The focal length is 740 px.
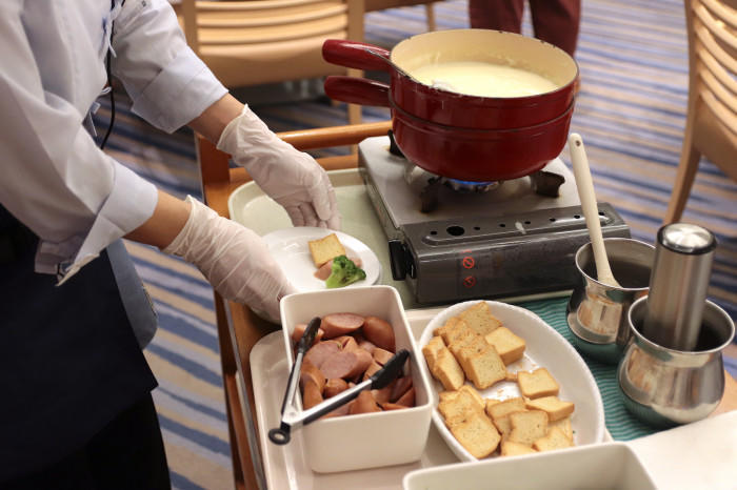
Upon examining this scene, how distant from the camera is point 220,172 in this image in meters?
1.45

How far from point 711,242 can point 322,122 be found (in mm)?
2676

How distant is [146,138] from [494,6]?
5.24 feet

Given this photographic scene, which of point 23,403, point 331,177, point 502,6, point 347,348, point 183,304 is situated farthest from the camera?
point 502,6

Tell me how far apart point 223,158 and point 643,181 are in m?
2.08

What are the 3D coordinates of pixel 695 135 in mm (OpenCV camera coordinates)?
(967, -325, 2201)

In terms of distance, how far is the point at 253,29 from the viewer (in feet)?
8.56

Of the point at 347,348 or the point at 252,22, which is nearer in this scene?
the point at 347,348

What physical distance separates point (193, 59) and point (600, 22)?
355 centimetres

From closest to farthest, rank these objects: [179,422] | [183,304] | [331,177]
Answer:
[331,177]
[179,422]
[183,304]

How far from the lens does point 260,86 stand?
3.58 metres

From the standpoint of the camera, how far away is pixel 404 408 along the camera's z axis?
81cm

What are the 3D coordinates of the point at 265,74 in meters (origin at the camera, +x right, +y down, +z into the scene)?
(-0.36, -0.61, 2.64)

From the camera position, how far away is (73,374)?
1130 mm

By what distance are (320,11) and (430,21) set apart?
4.36 ft

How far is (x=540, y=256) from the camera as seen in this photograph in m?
1.10

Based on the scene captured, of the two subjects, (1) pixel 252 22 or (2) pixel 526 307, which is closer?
(2) pixel 526 307

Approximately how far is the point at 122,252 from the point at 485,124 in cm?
64

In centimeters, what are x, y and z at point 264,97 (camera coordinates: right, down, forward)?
(-49, -70, 351)

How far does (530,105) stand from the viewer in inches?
42.1

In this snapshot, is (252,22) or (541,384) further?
(252,22)

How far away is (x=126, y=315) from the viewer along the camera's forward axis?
1219 mm

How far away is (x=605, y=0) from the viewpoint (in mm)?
4570
